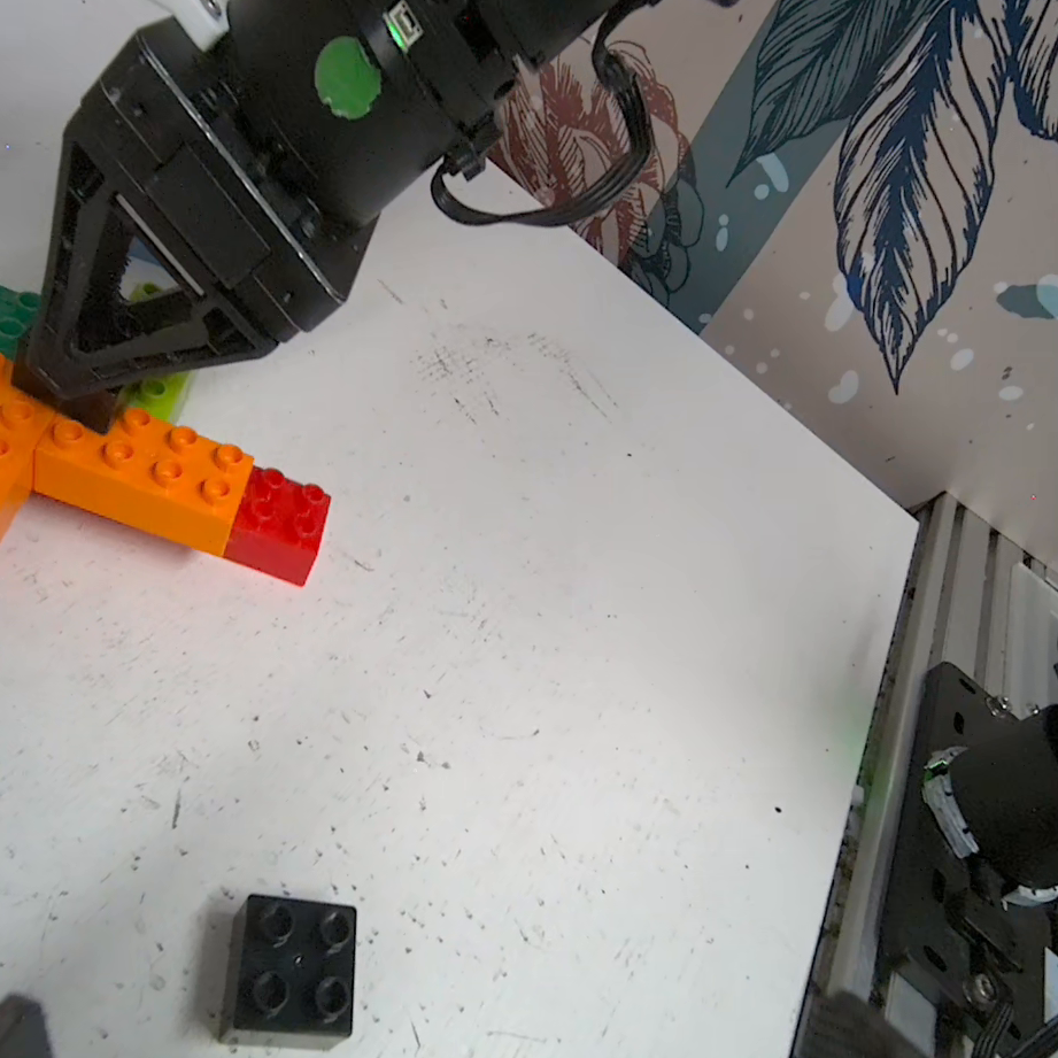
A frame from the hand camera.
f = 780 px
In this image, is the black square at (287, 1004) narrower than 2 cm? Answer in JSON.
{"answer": false}
